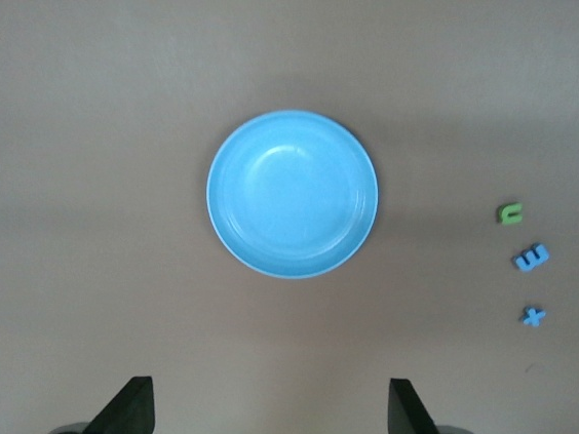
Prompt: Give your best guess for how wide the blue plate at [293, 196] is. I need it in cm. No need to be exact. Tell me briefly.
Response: Roughly 20 centimeters.

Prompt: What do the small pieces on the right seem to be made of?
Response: They look like plastic or foam.

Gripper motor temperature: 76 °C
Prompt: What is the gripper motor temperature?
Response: The gripper motor is at 76 °C.

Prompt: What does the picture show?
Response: A round blue plate sits on a plain greyish surface, with three small green and blue pieces to its right and two dark gripper fingers at the bottom edge.

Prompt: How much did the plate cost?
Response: Can't tell from a photo.

